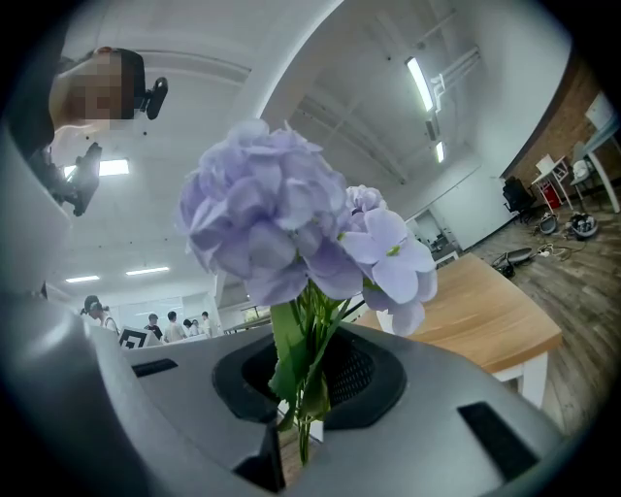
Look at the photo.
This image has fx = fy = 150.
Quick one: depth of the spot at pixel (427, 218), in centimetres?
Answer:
Around 438.2 cm.
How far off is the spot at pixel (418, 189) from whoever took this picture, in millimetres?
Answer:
Around 4141 mm.
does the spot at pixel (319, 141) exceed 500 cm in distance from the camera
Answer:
No.
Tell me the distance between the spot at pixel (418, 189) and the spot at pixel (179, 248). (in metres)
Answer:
Around 7.098 m.
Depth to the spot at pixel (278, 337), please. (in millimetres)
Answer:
Around 66 mm.
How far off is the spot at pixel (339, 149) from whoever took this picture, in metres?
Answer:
Around 2.523 m.
